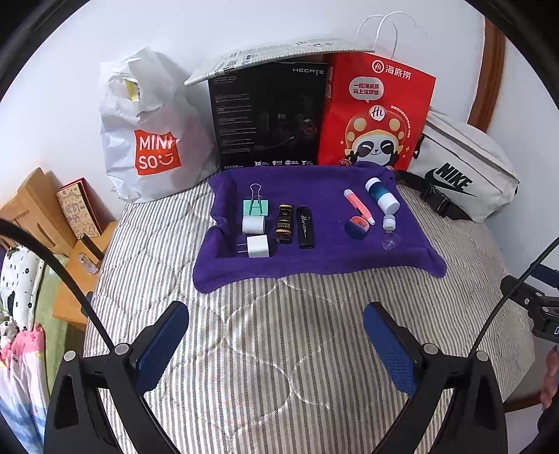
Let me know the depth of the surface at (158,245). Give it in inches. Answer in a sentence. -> The distance between the lens and the surface at (158,245) is 12.9in.
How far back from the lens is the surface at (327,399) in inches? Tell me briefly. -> Measured from the camera, the surface at (327,399) is 7.6in away.
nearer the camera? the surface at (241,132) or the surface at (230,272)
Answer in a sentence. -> Comparing the surface at (241,132) and the surface at (230,272), the smaller distance from the camera belongs to the surface at (230,272).
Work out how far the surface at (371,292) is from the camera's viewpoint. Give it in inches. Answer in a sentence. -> The distance between the lens and the surface at (371,292) is 10.9in.
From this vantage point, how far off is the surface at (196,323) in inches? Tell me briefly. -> The scene depth at the surface at (196,323) is 9.9in.
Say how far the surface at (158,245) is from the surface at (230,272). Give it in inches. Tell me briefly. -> Straight-line distance, the surface at (158,245) to the surface at (230,272): 6.1in.
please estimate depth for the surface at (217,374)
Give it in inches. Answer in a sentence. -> From the viewpoint of this photo, the surface at (217,374) is 8.4in away.
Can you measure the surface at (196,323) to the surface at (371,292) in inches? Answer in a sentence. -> Measured in 3D, the distance from the surface at (196,323) to the surface at (371,292) is 9.5in.
